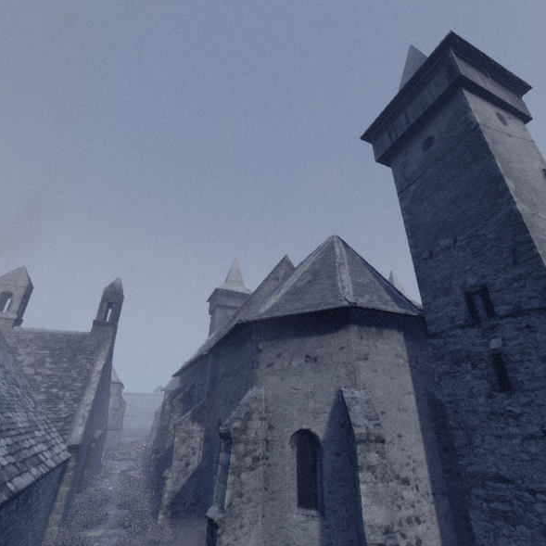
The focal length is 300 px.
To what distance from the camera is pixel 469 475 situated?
7193mm

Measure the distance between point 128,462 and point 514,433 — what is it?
32880 millimetres

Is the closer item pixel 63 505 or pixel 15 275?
pixel 63 505

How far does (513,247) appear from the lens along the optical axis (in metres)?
7.01

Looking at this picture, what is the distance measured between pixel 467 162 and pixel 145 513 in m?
19.0

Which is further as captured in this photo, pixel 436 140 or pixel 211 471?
pixel 211 471

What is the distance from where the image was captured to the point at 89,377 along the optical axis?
54.4 feet

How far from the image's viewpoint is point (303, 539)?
7.49 metres

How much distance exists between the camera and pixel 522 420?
6.35 metres

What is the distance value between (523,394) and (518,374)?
0.40 metres

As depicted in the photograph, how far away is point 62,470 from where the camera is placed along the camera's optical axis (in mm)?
12198

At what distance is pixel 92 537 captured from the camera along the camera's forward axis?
12001 mm

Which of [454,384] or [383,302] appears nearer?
[454,384]

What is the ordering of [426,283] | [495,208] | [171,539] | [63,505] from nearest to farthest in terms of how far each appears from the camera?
[495,208] → [426,283] → [171,539] → [63,505]

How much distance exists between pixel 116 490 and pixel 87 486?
1.66 m

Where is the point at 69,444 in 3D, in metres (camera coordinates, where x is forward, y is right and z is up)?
(12.42, -8.22, -6.95)

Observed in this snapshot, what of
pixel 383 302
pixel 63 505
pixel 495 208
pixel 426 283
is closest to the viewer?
pixel 495 208

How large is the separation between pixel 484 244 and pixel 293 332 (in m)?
5.94

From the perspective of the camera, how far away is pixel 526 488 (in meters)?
6.11

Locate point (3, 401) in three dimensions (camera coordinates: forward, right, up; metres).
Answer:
(10.26, -9.02, -4.31)

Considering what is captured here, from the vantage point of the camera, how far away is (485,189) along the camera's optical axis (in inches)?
310

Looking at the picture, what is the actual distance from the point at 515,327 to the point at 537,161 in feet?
19.2

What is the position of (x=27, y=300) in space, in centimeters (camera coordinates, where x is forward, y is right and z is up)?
(2026, -1640, -184)
